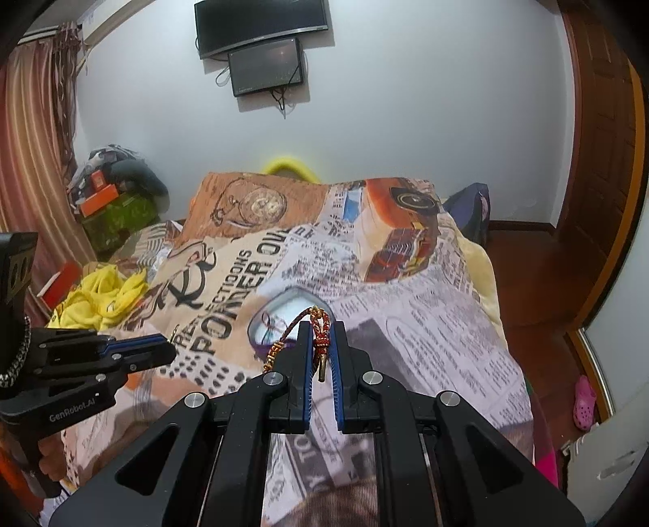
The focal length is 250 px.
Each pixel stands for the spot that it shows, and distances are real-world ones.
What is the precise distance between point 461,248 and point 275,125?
48.03 inches

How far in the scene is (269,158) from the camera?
137.3 centimetres

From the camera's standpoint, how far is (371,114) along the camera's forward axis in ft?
3.813

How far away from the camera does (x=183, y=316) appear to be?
0.321 metres

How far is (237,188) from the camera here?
677 millimetres

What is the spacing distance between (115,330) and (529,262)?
6.370 feet

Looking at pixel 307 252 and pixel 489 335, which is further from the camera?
pixel 307 252

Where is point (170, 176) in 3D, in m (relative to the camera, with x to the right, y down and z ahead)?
(-1.015, -0.642, 1.454)

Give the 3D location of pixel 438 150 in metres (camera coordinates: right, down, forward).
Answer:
(0.715, -0.691, 1.233)

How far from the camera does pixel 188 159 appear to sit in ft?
4.547

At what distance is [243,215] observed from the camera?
0.624 meters

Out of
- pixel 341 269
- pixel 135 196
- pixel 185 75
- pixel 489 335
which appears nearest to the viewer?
pixel 489 335

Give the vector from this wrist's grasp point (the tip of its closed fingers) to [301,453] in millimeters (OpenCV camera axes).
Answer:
(-14, 123, 43)

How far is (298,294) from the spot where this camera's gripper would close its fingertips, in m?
0.199

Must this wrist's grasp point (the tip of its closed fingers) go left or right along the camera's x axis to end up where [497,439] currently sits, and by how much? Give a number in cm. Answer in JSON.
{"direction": "right", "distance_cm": 4.9}

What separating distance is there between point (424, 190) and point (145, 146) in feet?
5.808

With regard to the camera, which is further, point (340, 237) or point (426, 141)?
point (426, 141)

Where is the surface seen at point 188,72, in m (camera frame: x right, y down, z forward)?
(-0.781, -1.191, 1.021)

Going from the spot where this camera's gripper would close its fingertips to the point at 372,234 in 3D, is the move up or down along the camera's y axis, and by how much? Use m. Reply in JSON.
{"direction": "up", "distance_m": 0.113}

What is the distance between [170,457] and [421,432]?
7.4 cm

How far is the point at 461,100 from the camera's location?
101.6 cm

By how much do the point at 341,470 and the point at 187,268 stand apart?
386 millimetres

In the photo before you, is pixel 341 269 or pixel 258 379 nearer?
pixel 258 379

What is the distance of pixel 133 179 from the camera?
1.260 meters

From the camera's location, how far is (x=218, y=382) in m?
0.246

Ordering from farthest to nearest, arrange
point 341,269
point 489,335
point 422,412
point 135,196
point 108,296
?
point 135,196
point 108,296
point 341,269
point 489,335
point 422,412

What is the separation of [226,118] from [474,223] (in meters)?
1.540
